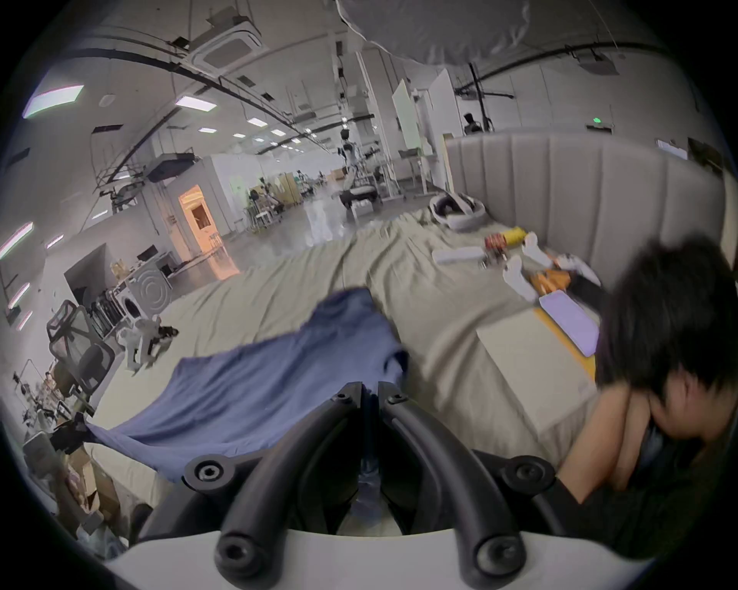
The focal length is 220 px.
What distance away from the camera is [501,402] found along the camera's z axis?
0.252m

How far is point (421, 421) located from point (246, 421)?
377 millimetres

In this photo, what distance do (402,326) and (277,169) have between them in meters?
7.652

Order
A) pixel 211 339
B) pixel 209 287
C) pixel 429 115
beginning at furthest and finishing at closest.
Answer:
pixel 429 115 → pixel 209 287 → pixel 211 339

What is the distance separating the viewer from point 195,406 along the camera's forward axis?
1.086 feet

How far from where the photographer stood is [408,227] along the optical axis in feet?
2.900

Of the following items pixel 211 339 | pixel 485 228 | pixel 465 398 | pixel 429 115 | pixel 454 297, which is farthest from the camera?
pixel 429 115

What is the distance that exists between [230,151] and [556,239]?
823.1 cm

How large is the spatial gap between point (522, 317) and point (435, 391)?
23.0cm

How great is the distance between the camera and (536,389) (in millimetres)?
245

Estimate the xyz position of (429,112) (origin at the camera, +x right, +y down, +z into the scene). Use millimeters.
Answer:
(1042, -3161, 2802)

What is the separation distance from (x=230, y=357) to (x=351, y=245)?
61.3cm

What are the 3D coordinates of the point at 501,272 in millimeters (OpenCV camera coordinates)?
(332, -59, 483)

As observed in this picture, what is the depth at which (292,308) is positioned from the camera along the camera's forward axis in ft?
1.931

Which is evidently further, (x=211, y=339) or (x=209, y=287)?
(x=209, y=287)

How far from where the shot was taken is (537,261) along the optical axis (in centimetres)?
47.2

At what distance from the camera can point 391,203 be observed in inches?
139.84

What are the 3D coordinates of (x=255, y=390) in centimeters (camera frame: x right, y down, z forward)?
(-21.8, 18.3, 36.1)

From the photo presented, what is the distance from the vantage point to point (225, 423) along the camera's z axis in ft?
1.002

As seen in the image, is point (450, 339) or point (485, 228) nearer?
point (450, 339)

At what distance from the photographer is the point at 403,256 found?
26.65 inches

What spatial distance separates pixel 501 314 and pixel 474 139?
0.837 meters
